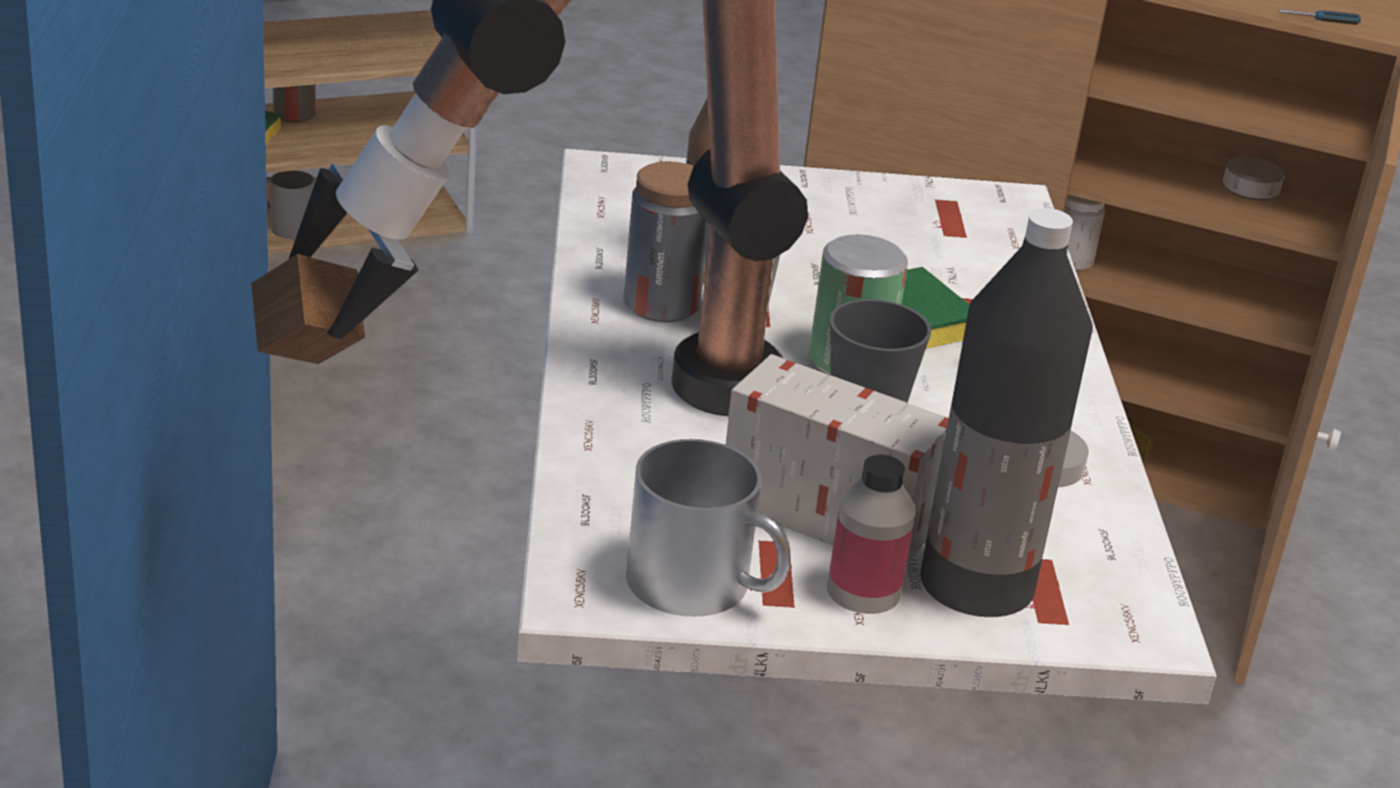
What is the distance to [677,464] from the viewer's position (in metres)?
1.560

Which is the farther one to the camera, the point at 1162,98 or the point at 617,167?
the point at 1162,98

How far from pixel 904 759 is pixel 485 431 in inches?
36.20

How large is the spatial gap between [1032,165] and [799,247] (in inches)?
44.54

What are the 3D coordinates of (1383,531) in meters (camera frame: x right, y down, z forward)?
(1.064, 0.214, 3.262)

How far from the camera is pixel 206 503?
1.970 meters

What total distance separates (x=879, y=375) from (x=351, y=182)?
46.4 cm

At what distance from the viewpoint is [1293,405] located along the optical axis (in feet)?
10.589

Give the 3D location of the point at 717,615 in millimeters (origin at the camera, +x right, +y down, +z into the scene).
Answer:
(13, 162, 1531)

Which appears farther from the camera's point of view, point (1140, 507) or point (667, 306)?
point (667, 306)

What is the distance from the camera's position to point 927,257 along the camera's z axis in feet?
6.695

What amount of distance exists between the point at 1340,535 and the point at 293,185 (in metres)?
1.879

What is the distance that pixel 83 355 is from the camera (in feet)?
4.709

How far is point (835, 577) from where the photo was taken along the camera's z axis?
5.083 ft

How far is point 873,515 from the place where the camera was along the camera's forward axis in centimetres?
150.8

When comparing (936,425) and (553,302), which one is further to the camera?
(553,302)

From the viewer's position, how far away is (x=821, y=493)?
160.0 centimetres
